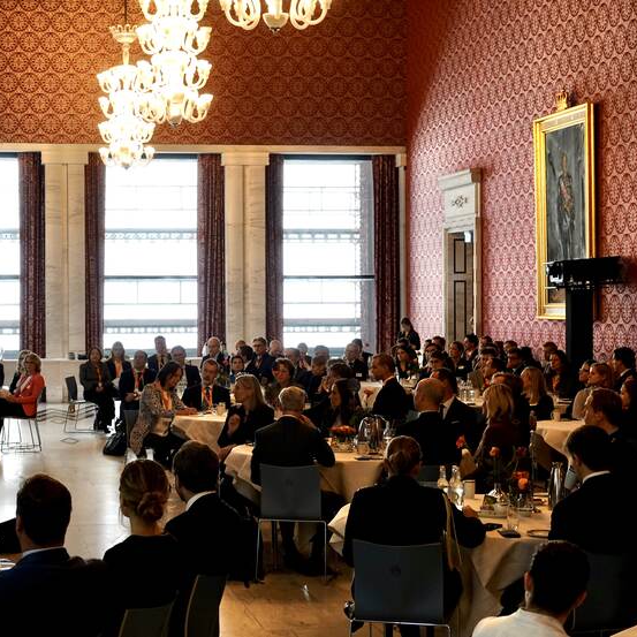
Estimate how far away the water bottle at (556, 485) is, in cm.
832.0
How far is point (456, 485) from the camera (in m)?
8.265
